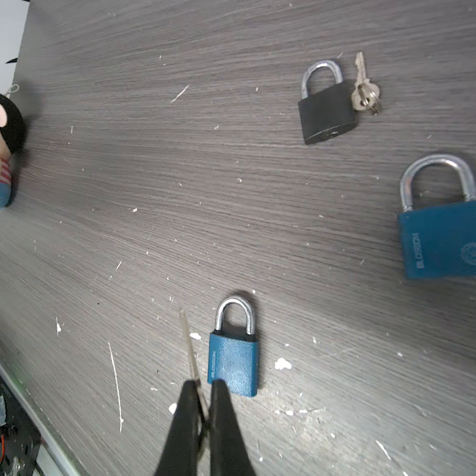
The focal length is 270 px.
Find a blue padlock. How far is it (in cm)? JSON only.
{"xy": [449, 243], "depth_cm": 13.2}
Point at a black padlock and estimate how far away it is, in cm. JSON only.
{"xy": [327, 116], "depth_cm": 17.4}
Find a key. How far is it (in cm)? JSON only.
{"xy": [364, 98], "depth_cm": 17.0}
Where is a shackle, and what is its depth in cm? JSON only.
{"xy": [444, 159], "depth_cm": 14.2}
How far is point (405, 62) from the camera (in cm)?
16.3
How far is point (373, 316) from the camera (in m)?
0.158
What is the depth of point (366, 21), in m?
0.178
